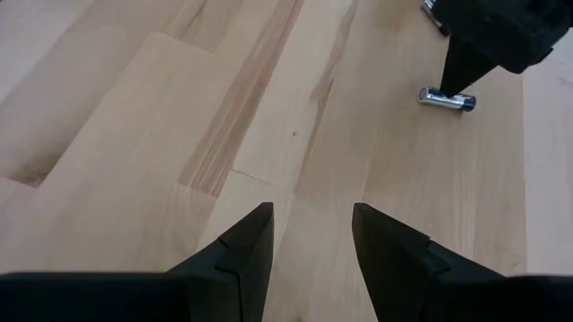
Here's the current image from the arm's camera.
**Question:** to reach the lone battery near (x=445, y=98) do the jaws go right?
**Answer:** yes

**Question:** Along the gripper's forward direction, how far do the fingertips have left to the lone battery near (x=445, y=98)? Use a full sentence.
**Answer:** The forward offset of the lone battery near (x=445, y=98) from the gripper's fingertips along the approach axis is 6.3 in.

